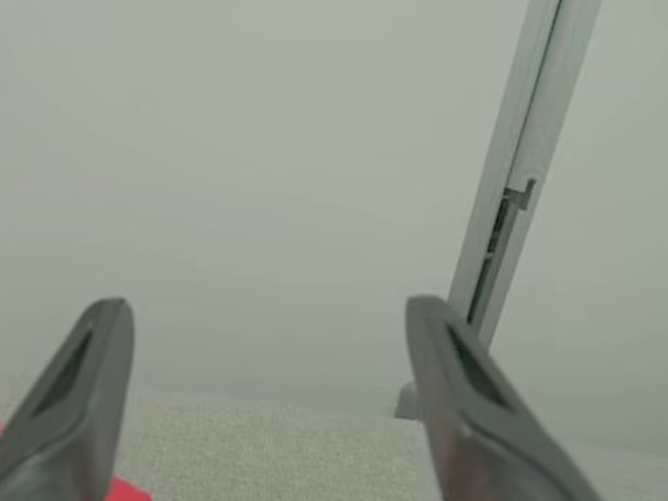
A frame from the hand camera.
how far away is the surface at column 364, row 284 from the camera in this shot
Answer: The camera is 78.8 cm from the surface at column 364, row 284.
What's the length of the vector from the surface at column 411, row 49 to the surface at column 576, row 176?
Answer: Around 22.9 cm.
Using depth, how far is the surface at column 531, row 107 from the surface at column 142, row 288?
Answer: Best guess: 46.8 cm.
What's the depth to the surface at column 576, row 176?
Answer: It's 77.1 cm away.
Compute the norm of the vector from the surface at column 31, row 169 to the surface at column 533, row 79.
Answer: Approximately 53.9 cm.
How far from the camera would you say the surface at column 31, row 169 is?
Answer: Somewhere near 71.2 cm.
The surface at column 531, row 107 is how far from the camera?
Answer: It's about 75.2 cm away.
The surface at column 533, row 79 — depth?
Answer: The surface at column 533, row 79 sits about 74.0 cm away.
